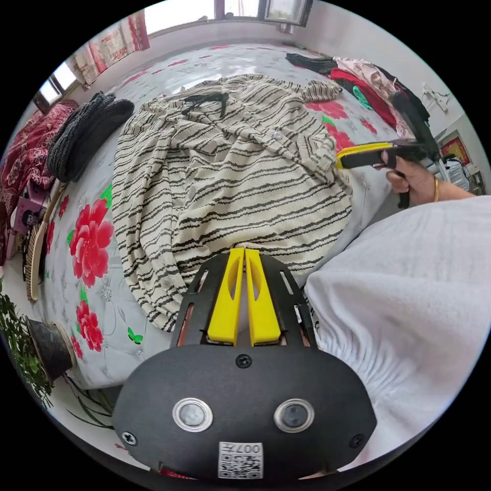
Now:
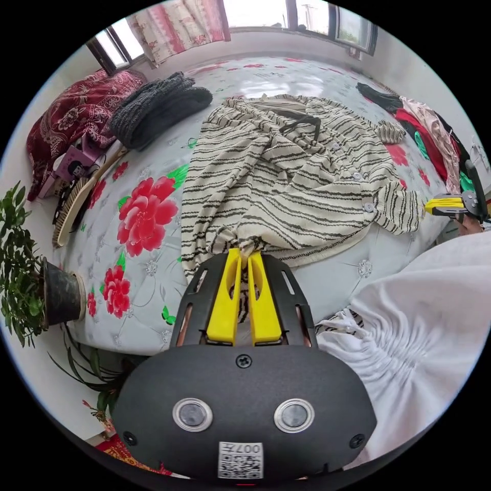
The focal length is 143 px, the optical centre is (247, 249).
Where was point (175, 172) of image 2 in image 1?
[106, 192]
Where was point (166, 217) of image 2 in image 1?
[106, 239]
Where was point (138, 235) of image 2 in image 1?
[89, 264]
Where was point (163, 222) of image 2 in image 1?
[105, 245]
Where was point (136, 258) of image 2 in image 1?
[93, 288]
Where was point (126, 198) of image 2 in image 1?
[72, 232]
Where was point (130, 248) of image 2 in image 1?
[86, 280]
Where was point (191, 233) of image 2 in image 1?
[125, 248]
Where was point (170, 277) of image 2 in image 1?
[123, 297]
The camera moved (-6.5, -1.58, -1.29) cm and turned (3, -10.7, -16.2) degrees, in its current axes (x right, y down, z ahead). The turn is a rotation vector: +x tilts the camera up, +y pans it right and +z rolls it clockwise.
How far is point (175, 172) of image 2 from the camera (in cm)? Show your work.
Match in image 1: (106, 192)
Lens distortion: too large to triangulate
Depth ≈ 31.6 cm
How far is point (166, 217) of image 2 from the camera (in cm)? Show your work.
Match in image 1: (106, 239)
Lens distortion: too large to triangulate
Depth ≈ 29.4 cm
